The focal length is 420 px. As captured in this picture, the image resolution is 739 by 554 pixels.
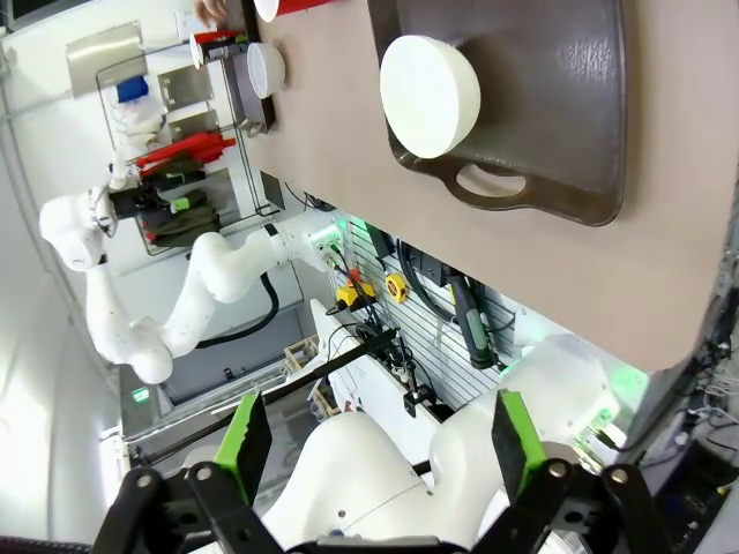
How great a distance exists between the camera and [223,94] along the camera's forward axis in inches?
136.11

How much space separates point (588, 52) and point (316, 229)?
0.932m

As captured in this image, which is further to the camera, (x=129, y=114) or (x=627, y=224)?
(x=129, y=114)

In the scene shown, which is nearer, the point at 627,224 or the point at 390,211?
the point at 627,224

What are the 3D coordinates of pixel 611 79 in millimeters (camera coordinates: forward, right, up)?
(232, 163, 143)

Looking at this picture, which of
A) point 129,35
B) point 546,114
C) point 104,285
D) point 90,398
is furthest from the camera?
point 90,398

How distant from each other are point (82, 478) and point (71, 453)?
232 mm

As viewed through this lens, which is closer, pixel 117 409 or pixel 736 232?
pixel 736 232

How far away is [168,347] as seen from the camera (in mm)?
1002

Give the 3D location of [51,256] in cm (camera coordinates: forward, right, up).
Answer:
(312.0, -305.9, 28.1)

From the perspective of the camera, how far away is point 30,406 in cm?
225.2

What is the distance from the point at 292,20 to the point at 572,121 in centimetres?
54.2

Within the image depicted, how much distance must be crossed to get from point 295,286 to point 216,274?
374.4cm

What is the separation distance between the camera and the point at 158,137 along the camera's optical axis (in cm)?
324.9

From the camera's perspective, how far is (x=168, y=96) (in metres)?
3.184

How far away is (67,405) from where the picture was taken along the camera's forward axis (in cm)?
284.6

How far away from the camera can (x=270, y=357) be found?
5005 mm

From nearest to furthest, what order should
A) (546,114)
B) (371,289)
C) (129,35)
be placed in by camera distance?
1. (546,114)
2. (371,289)
3. (129,35)

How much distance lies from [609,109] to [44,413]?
11.991ft

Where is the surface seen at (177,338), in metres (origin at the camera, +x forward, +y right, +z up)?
(1.009, -0.518, -0.137)

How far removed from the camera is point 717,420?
3.191 ft

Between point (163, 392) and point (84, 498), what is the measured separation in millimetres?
1941

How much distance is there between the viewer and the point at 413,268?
87.5 cm
